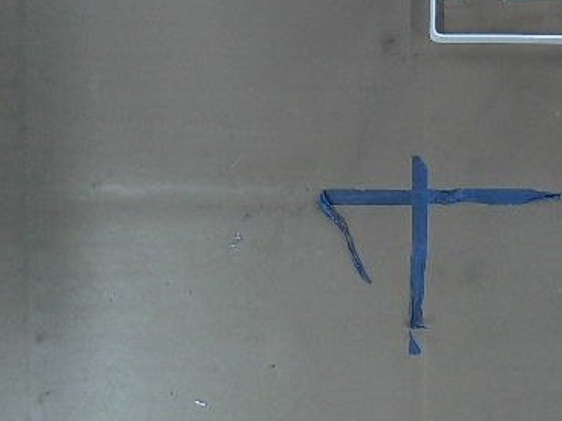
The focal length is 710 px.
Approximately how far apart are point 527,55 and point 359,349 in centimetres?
21.6

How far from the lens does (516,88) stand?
450mm

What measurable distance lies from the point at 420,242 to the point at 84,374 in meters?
0.233

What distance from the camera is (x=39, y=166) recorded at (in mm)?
472

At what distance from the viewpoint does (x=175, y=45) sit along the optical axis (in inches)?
18.39

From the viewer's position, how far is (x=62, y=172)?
1.543 ft

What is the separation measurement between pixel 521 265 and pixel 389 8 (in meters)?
0.184

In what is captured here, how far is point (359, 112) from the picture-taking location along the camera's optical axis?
0.457 meters

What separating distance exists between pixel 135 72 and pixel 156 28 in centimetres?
3.1

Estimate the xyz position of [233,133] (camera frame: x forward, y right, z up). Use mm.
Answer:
(463, -30, 48)

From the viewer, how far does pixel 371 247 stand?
455mm

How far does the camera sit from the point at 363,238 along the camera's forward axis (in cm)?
45.5

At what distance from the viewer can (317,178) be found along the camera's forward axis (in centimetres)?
45.8

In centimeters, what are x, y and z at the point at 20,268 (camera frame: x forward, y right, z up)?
(47.1, -16.6, -3.8)

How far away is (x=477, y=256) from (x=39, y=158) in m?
0.287

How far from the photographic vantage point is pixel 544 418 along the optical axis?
0.443m

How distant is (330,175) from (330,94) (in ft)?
0.168

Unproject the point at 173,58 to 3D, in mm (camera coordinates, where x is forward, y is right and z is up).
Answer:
(467, -67, 95)

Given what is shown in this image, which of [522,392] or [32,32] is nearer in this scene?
[522,392]
